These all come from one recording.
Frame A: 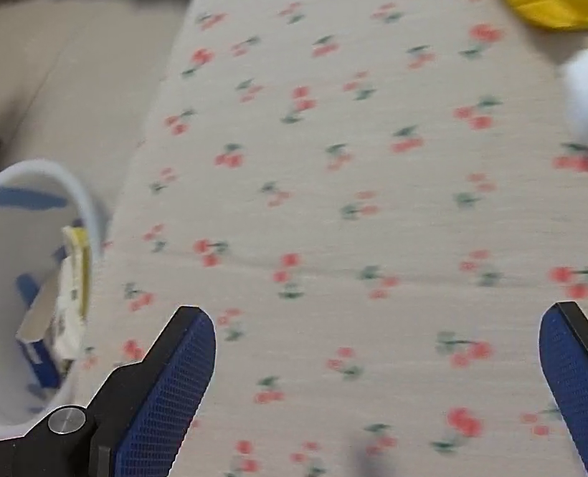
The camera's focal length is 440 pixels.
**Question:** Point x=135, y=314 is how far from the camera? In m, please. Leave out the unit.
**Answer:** 0.253

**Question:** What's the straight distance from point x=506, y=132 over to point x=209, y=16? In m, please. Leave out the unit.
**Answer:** 0.197

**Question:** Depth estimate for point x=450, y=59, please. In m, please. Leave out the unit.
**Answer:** 0.208

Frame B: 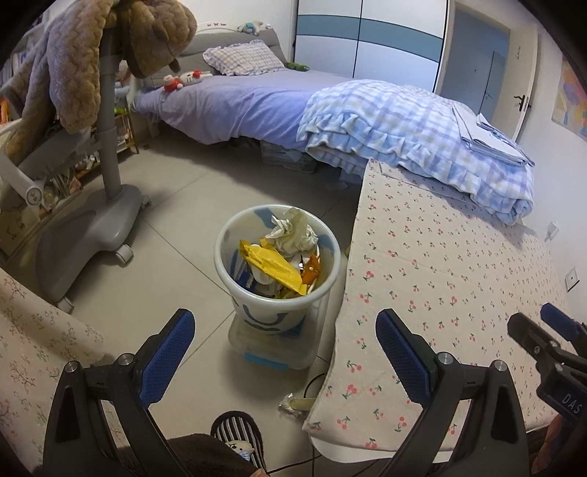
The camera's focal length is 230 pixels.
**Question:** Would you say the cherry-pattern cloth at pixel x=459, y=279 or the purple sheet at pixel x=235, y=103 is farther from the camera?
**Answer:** purple sheet

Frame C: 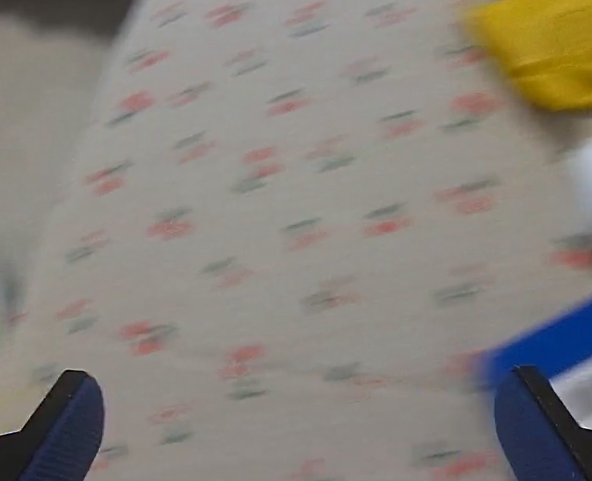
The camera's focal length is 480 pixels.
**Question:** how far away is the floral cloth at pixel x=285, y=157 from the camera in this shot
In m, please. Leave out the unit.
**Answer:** 0.225

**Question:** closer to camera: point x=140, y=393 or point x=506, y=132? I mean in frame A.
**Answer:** point x=140, y=393

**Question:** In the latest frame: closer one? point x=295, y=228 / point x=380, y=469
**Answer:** point x=380, y=469

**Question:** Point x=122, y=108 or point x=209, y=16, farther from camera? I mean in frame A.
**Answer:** point x=122, y=108

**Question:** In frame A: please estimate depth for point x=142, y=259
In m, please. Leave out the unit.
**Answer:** 0.260

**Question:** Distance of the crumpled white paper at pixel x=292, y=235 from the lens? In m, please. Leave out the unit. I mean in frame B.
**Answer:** 0.352

